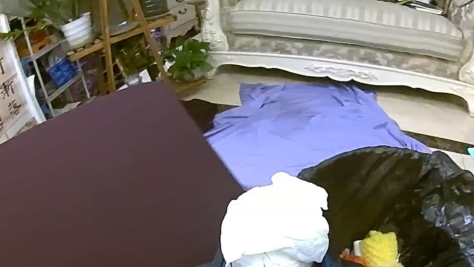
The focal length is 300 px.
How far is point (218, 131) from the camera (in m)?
1.329
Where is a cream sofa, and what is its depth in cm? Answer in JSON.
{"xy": [350, 18], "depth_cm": 129.9}
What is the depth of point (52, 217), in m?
0.195
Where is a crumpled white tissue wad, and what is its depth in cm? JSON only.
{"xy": [276, 236], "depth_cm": 9.5}
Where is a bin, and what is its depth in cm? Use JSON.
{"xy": [443, 209], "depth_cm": 32.7}
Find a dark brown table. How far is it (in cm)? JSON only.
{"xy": [26, 229], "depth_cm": 18.3}
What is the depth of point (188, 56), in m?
1.427
